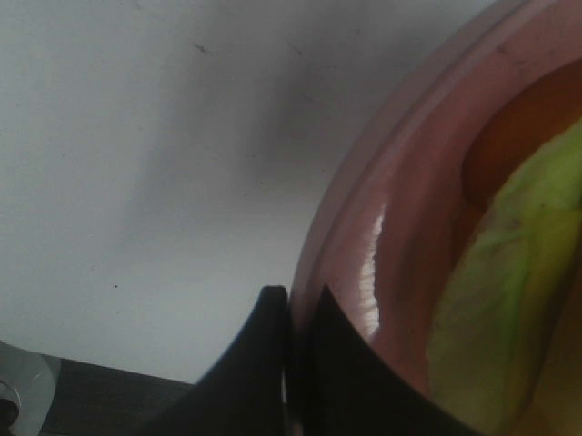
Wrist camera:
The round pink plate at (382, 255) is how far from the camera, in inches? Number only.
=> 4.8
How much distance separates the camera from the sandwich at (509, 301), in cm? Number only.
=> 11.8
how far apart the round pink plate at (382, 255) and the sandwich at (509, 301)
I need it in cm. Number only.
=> 3.4
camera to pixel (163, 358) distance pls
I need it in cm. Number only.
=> 24.4
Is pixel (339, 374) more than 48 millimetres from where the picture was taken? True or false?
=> true
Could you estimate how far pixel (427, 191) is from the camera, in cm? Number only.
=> 12.1
